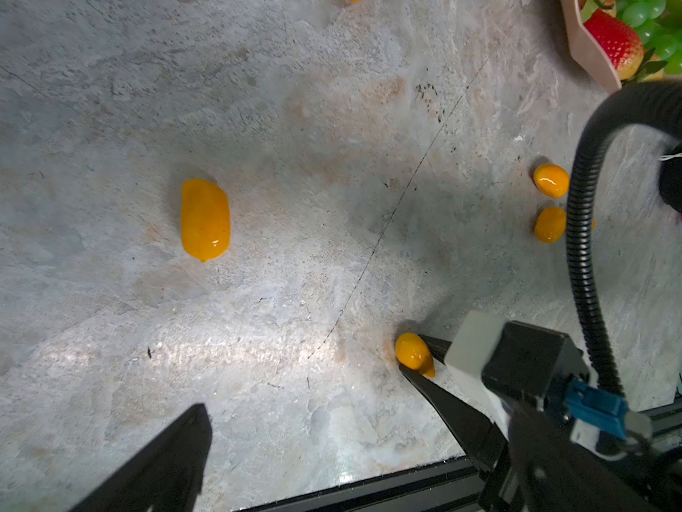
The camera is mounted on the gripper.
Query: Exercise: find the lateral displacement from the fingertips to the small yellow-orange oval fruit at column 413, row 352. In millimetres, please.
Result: Right by 40 millimetres.
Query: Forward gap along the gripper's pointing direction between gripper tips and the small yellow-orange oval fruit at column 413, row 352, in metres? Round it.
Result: Roughly 0.11 metres.
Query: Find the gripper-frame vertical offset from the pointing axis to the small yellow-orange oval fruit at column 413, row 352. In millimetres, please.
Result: Down by 89 millimetres.
